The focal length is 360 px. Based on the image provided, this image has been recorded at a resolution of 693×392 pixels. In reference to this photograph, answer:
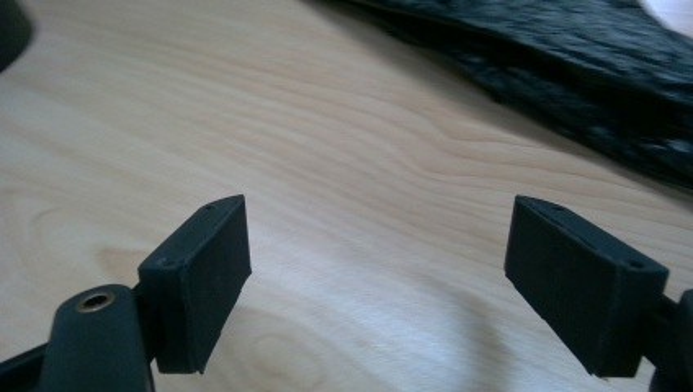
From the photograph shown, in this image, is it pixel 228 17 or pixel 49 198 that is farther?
pixel 228 17

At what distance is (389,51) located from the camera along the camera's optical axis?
22.3 cm

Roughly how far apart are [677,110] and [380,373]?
0.496 ft

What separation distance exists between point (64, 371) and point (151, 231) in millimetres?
111

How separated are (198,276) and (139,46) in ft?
0.809

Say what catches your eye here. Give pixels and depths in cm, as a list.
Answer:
- bag [589,74]: 14.3 cm

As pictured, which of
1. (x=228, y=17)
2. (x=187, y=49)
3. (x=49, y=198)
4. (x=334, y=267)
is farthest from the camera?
(x=228, y=17)

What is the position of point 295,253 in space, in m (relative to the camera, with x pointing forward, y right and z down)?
(0.136, -0.019, 0.022)

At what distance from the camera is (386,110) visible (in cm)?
18.6

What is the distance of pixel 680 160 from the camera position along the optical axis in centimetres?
13.7

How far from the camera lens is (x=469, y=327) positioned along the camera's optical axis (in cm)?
11.6

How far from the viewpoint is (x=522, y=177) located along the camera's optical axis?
0.154 meters

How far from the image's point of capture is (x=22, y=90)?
0.220 meters

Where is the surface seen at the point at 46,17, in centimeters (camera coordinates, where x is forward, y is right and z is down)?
(28.8, -24.4, -14.6)

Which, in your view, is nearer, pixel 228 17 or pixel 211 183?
pixel 211 183

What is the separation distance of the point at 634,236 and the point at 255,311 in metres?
0.143

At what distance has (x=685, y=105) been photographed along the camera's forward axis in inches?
5.22

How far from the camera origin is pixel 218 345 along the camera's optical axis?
11.6 centimetres
